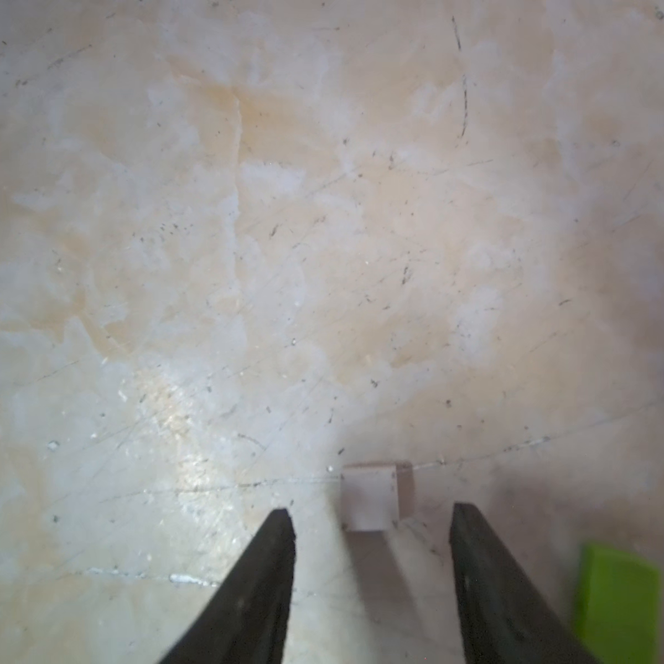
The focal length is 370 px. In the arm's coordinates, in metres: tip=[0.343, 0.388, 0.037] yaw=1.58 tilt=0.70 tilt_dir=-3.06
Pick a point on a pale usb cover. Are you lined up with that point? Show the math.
Pale usb cover: pixel (368, 489)
Going straight down, the gripper lands at: (374, 519)
Gap right in the picture ≈ -0.002 m
Gap up in the picture ≈ 0.008 m
Picture right, in the arm's axes = (cos(yaw), sin(yaw)) = (cos(1.58), sin(1.58)) = (-0.009, 1.000)
Picture up, in the arm's axes = (-sin(yaw), cos(yaw)) = (-1.000, -0.009)
Move = gap right × picture right + gap up × picture up = -0.002 × (-0.009, 1.000) + 0.008 × (-1.000, -0.009) = (-0.008, -0.002) m
Target = tip + move = (0.343, 0.388) + (-0.008, -0.002) = (0.335, 0.386) m
Distance to move = √((-0.008)² + (-0.002)²) = 0.008 m
Lined up (within 0.02 m)? 0.008 < 0.02, so yes
